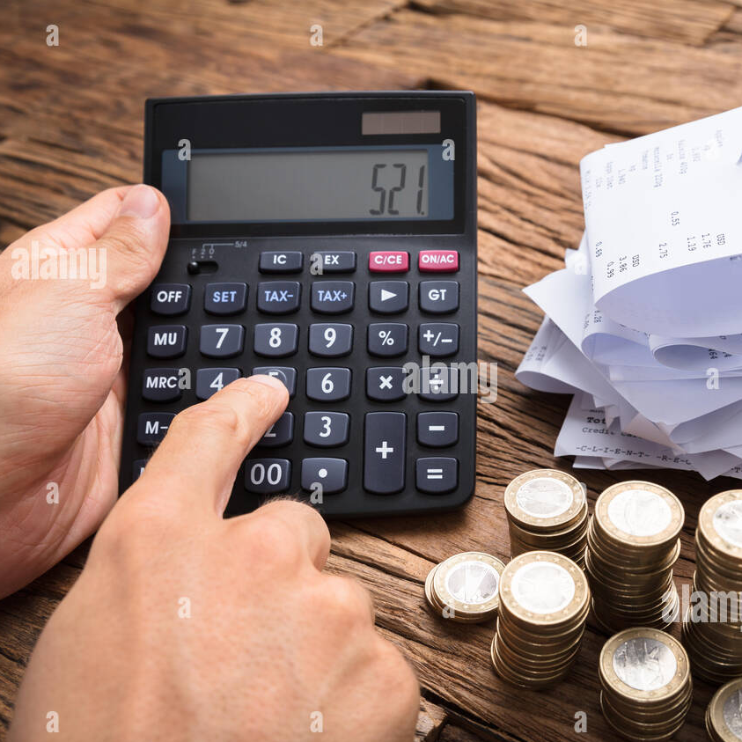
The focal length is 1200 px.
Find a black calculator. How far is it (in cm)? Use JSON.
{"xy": [319, 291], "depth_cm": 37.8}
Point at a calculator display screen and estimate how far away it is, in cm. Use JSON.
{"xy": [319, 185], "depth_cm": 39.1}
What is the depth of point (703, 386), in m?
0.354
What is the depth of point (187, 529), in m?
0.300
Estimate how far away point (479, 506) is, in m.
0.364
